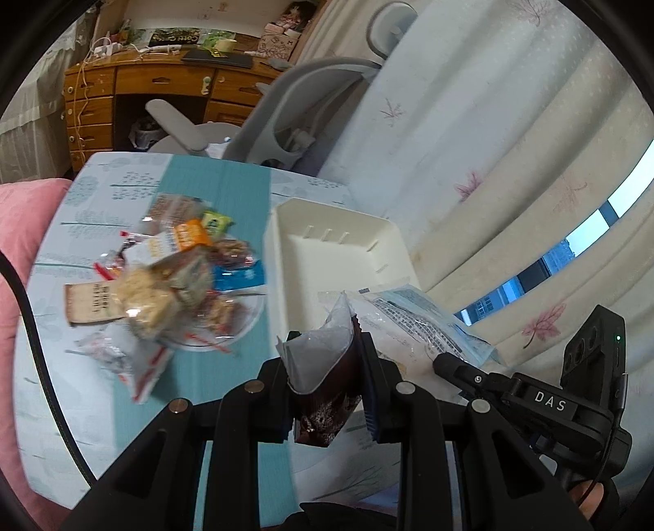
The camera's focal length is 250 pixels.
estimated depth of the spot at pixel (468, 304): 0.316 meters.
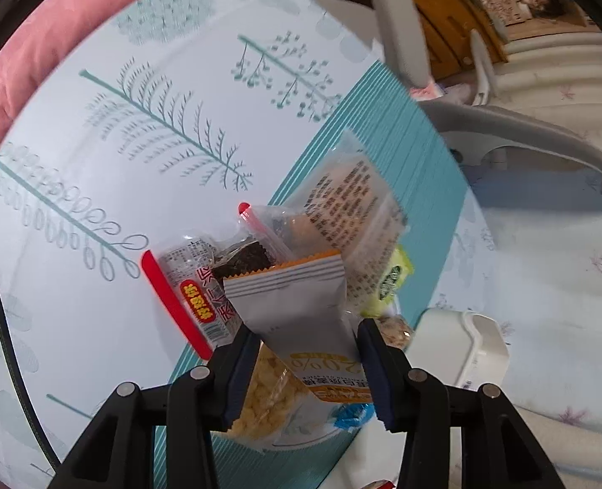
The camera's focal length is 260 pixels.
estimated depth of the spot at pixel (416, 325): 0.279 meters.
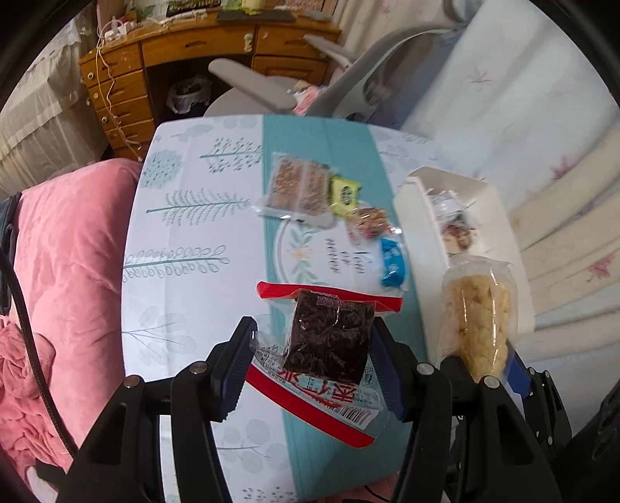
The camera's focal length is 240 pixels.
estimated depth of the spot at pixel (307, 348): 0.104 meters.
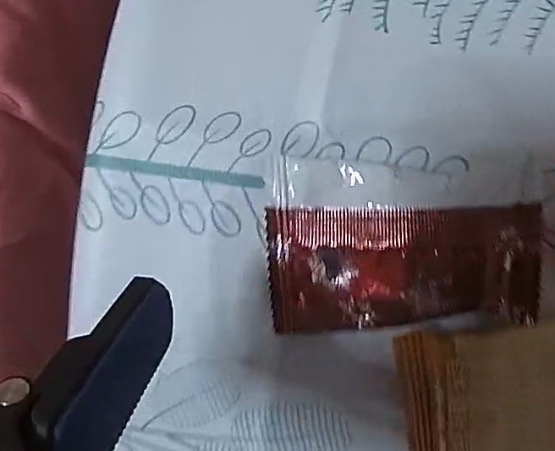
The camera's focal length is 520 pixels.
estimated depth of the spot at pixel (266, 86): 0.160 meters.
